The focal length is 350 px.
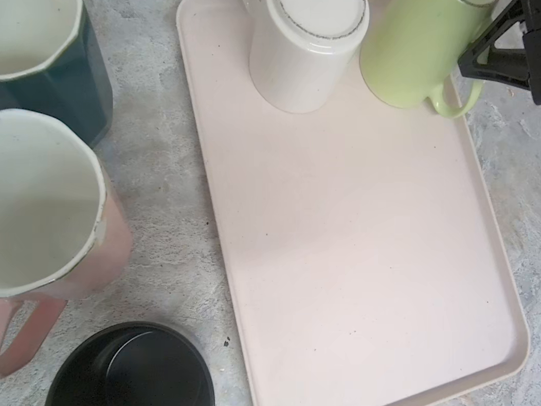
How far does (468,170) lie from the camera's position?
1.176 ft

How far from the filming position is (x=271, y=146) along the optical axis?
1.057ft

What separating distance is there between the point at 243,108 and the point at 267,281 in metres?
0.15

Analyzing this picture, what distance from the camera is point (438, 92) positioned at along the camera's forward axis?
34.8 cm

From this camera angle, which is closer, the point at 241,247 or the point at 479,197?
the point at 241,247

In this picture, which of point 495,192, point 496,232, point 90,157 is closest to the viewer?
point 90,157

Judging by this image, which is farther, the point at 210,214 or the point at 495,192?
the point at 495,192

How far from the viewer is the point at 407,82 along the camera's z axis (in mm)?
332

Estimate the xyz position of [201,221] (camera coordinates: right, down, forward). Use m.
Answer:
(-0.058, 0.016, 0.292)

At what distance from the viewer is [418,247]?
0.32 m

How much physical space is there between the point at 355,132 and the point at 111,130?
0.22 metres

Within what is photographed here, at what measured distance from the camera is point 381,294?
0.993 ft

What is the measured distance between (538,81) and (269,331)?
25.0 cm

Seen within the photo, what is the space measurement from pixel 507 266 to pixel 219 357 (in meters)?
0.29

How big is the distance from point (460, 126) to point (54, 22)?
0.36 m

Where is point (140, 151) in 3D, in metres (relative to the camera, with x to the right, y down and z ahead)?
(-0.109, -0.038, 0.299)

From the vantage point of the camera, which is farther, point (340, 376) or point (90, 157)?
point (340, 376)

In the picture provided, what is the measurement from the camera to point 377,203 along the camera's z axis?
0.33 metres

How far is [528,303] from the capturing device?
13.18 inches

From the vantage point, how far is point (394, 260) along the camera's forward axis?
0.32 m

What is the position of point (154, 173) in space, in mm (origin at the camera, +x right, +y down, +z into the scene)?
(-97, -21, 296)

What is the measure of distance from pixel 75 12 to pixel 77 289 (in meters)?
0.14

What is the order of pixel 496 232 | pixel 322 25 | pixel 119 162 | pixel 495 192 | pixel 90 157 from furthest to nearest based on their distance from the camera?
pixel 495 192
pixel 496 232
pixel 119 162
pixel 322 25
pixel 90 157
